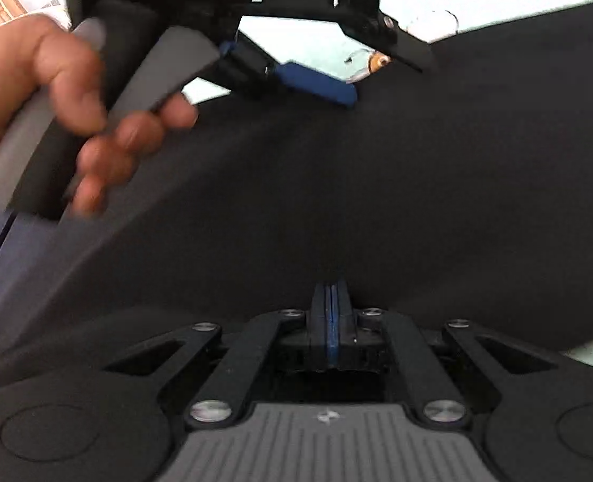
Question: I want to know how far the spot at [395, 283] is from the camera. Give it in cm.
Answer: Looks like 14.6 cm.

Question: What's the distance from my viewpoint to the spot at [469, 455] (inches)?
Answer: The camera is 1.9 in from the spot at [469, 455].

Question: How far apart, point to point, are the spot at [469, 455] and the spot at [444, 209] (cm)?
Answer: It comes to 11.8 cm.

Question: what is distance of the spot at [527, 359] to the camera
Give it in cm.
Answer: It's 7.2 cm away.

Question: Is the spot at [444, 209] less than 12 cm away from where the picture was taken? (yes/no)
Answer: No

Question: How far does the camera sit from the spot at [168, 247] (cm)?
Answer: Maybe 20.9 cm.

